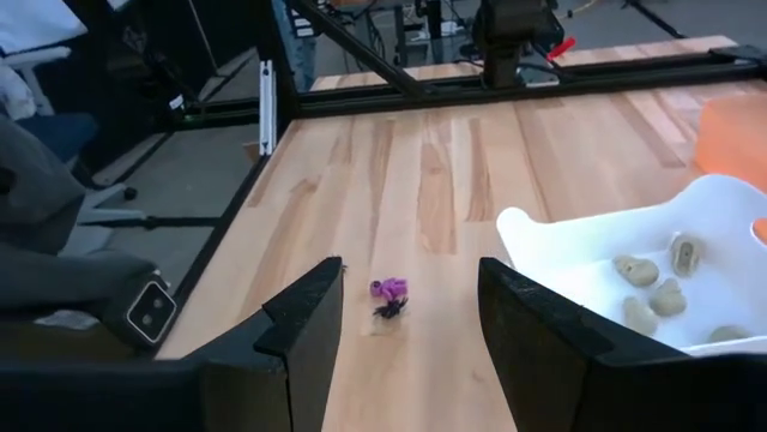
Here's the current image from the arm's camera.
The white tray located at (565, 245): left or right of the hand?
Right.
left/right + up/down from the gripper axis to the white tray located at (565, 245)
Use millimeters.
148mm to the right; 88mm down.
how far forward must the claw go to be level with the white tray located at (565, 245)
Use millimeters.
About 212mm.
